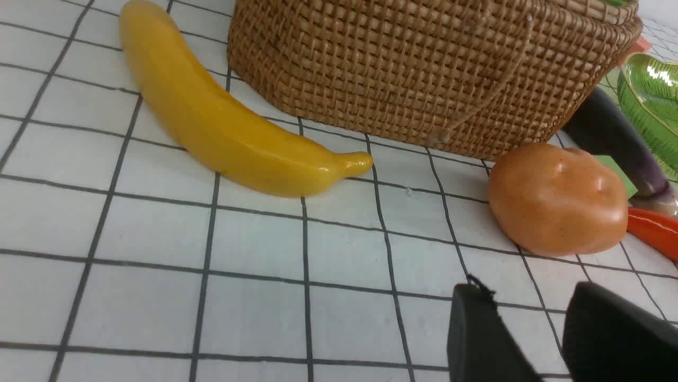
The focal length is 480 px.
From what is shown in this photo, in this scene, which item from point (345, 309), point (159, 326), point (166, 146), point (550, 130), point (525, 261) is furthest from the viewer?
point (550, 130)

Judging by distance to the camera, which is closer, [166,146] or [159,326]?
[159,326]

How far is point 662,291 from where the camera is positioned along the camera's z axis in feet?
1.071

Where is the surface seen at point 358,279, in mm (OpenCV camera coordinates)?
(8, 42, 242)

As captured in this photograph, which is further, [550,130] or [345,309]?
[550,130]

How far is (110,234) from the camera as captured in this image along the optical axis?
21.1 centimetres

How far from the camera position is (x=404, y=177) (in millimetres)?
310

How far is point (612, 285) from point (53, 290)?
1.030 ft

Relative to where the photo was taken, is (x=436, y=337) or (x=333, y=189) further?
(x=333, y=189)

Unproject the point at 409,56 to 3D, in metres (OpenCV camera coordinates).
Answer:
(0.040, -0.083, 0.283)

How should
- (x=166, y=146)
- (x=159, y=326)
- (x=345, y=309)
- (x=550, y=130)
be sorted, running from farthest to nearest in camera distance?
(x=550, y=130), (x=166, y=146), (x=345, y=309), (x=159, y=326)

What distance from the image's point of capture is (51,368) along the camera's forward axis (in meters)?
0.168

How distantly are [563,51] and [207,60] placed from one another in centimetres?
22.6

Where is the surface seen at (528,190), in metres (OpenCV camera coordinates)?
(0.105, -0.003, 0.271)

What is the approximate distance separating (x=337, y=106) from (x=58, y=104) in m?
0.156

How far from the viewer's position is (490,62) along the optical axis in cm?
28.9

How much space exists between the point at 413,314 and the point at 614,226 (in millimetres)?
132

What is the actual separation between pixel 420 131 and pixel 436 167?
0.089 ft

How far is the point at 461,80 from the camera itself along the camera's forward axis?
0.298 metres

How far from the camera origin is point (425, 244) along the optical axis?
10.85 inches

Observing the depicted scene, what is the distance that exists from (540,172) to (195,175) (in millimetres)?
188

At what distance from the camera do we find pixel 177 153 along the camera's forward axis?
0.256 meters

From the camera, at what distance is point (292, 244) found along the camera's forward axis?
0.792 ft
